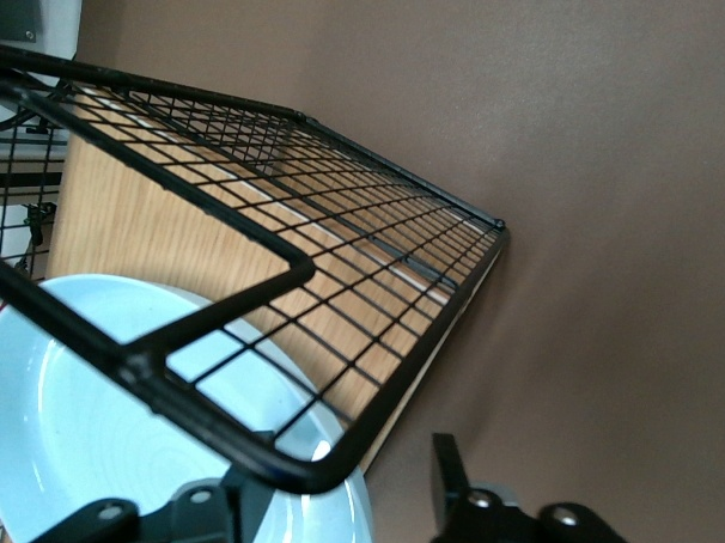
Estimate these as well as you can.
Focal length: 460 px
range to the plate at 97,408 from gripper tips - 11 cm
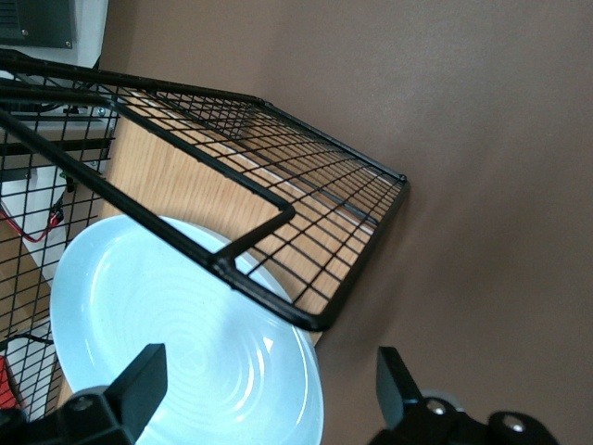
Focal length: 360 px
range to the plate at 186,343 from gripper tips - 8 cm
